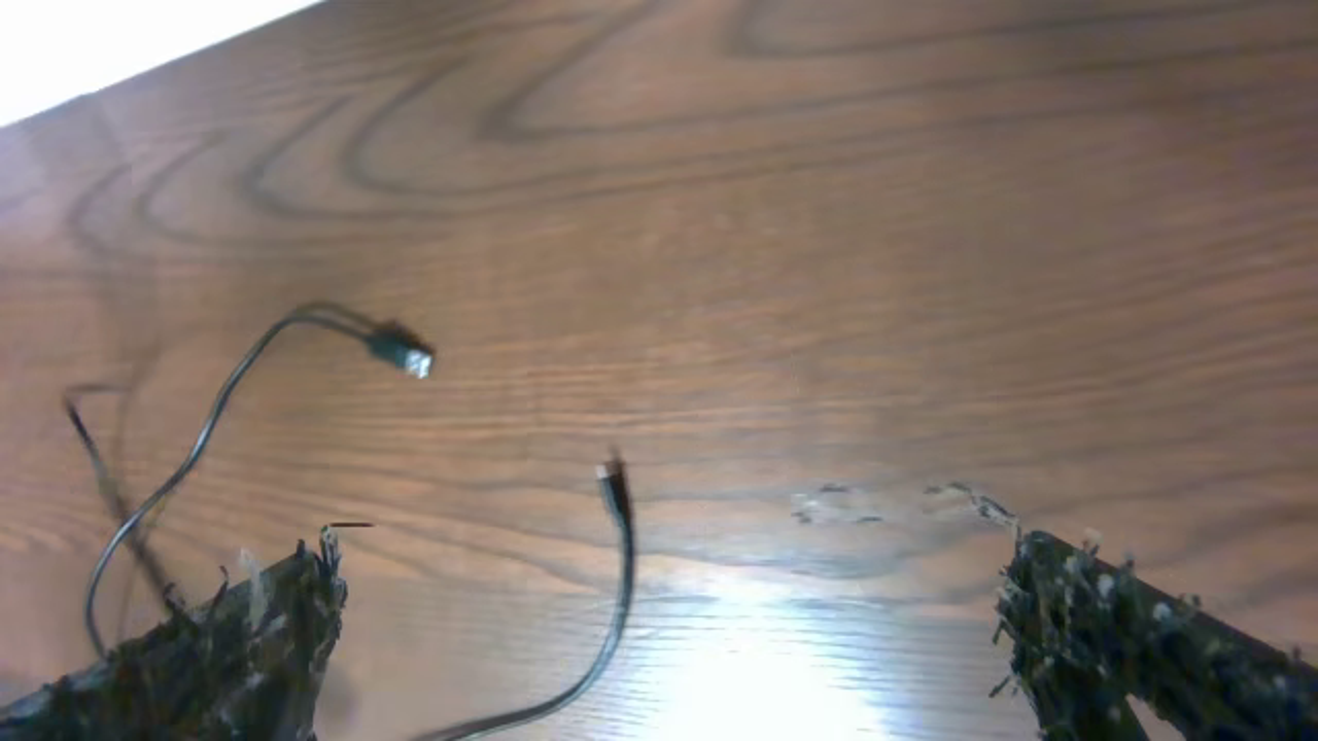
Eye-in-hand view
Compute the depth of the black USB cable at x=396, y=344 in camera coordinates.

about 37.9 cm

